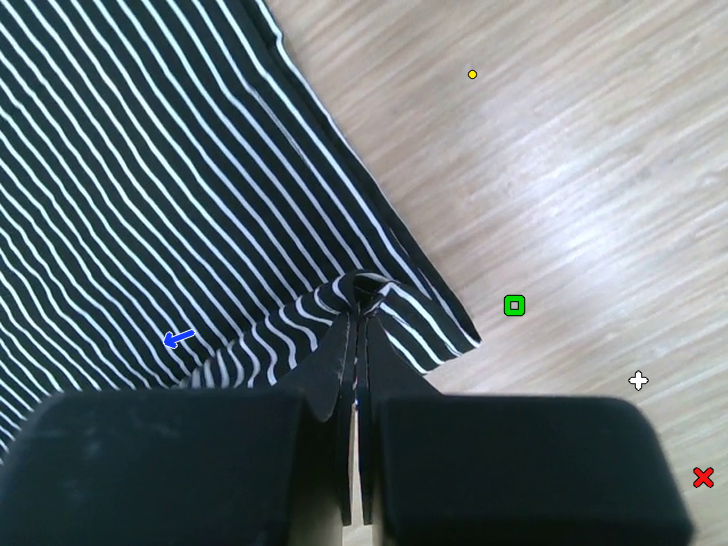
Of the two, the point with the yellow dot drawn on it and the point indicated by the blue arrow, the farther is the point indicated by the blue arrow.
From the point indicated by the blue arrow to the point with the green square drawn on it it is 19.2 cm.
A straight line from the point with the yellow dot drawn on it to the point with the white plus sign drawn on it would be 17.5 cm long.
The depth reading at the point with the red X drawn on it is 23.7 cm.
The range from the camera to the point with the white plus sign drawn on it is 22.8 cm.
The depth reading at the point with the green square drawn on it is 22.5 cm.
